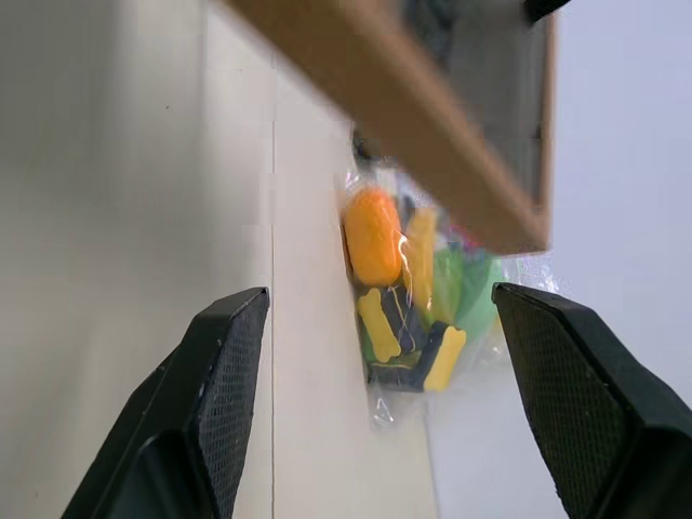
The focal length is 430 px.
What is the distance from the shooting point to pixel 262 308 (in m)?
0.10

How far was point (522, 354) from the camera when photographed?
0.294ft

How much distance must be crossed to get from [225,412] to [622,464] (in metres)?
0.06

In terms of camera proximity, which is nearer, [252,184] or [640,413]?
[640,413]

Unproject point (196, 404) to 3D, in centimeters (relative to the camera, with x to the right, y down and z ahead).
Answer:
(-2.1, 2.1, 6.1)

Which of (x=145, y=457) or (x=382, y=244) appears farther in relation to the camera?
(x=382, y=244)

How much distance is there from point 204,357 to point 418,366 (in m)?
0.35

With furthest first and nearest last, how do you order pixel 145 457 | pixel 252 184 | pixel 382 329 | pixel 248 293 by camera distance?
pixel 382 329 → pixel 252 184 → pixel 248 293 → pixel 145 457

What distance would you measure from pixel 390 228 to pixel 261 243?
0.17 m

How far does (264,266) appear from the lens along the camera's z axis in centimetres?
27.7

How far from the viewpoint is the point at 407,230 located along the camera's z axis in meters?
0.43

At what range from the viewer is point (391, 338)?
0.40m

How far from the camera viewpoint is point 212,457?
0.209ft

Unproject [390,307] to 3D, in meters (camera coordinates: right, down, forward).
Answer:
(0.047, 0.044, 0.402)

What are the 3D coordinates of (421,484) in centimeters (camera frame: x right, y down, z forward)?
(9.3, 26.2, 49.4)

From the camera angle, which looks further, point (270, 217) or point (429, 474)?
point (429, 474)

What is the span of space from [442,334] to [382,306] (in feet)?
0.20

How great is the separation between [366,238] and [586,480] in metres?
0.35

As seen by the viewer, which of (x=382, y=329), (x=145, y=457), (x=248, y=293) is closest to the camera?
(x=145, y=457)

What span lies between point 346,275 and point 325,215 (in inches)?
2.44

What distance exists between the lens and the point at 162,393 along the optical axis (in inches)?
2.47

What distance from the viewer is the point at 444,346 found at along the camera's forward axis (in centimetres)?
39.4

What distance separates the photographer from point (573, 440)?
0.07 meters
